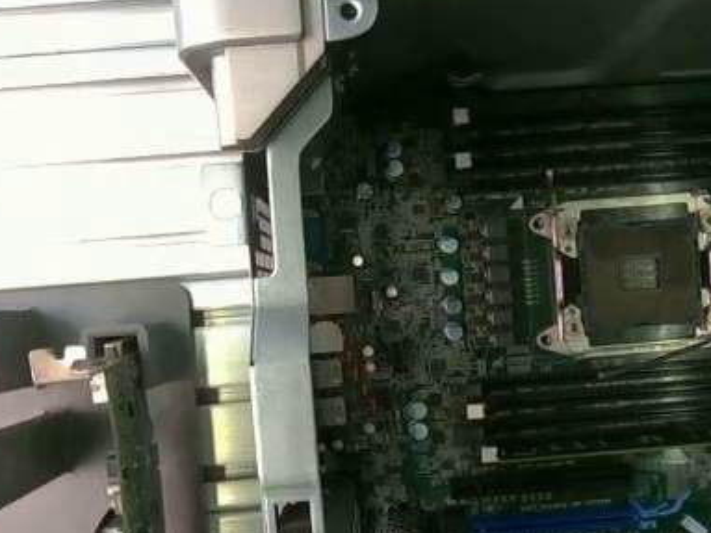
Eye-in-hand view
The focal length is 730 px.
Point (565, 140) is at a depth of 348 mm.
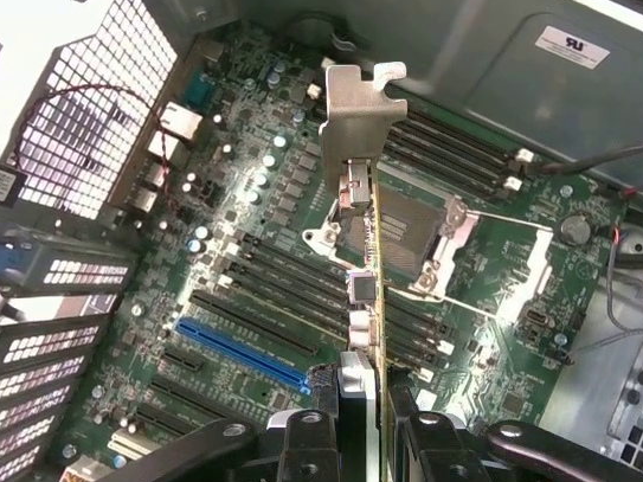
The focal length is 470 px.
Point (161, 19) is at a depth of 251 mm.
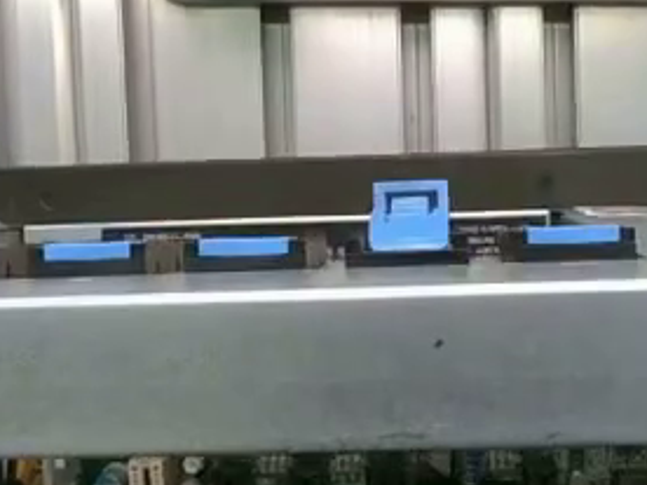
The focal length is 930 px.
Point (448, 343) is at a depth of 92 mm.
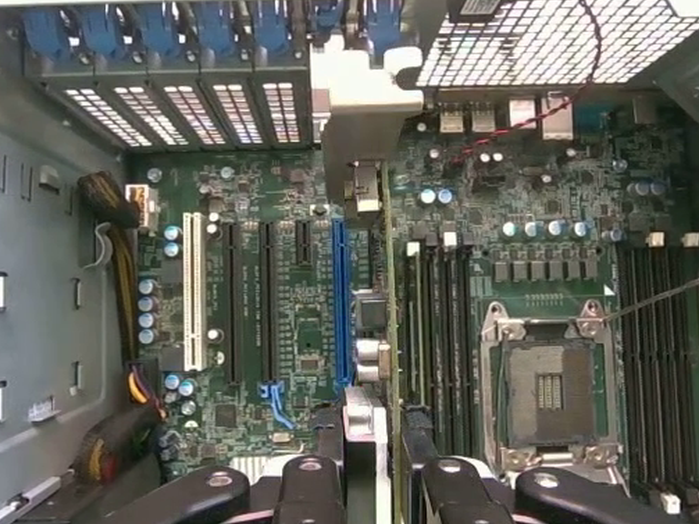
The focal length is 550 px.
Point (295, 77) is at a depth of 216 mm.
